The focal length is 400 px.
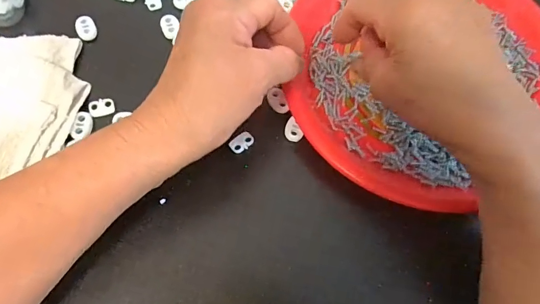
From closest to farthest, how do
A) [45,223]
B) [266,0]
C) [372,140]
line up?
[45,223] → [266,0] → [372,140]

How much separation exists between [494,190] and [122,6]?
0.319 meters

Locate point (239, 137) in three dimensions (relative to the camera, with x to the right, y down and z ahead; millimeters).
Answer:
(-23, -11, 302)

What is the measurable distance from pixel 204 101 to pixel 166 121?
0.024m

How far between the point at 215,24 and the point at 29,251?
152 mm

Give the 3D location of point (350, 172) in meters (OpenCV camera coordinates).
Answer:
(0.057, 0.014, 0.281)

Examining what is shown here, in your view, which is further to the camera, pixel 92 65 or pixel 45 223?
pixel 92 65

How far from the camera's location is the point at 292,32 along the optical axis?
27.0cm

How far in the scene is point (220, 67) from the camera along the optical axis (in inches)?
8.21

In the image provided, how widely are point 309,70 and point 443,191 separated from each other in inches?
5.41

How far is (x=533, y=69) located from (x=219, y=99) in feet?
0.897

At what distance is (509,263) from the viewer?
0.224 meters

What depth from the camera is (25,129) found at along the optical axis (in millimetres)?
282

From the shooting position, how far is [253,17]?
0.236m

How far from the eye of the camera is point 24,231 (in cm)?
19.9

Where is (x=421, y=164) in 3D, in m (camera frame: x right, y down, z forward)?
(0.114, 0.009, 0.297)

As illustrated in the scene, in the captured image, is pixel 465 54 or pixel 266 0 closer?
pixel 465 54

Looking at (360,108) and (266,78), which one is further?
(360,108)

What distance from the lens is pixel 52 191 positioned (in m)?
0.206

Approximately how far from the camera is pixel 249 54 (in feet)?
0.732

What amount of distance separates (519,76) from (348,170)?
178mm

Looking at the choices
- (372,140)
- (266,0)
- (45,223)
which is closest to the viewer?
(45,223)

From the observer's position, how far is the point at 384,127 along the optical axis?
311 mm
